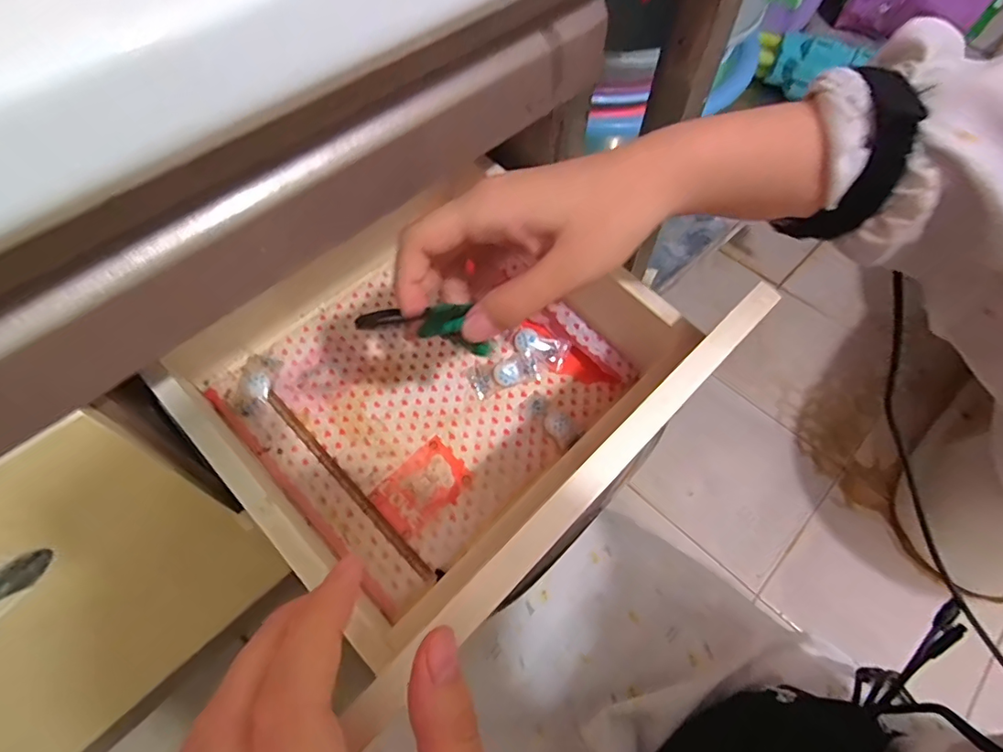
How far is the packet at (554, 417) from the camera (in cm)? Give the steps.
Edge pixels: (526, 399), (575, 442)
Actual size ≈ 4.7 cm
Size in the image = √((575 − 526)² + (442 − 399)²) = 65 px
Focal length ≈ 520 px
Depth = focal length × actual size ÷ size in the image = 520 × 4.7 ÷ 65 = 37.6 cm
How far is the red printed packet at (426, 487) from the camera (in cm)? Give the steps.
Edge pixels: (388, 522), (459, 458)
Actual size ≈ 6.4 cm
Size in the image = √((459 − 388)² + (522 − 458)²) = 96 px
Depth = focal length × actual size ÷ size in the image = 520 × 6.4 ÷ 96 = 34.7 cm
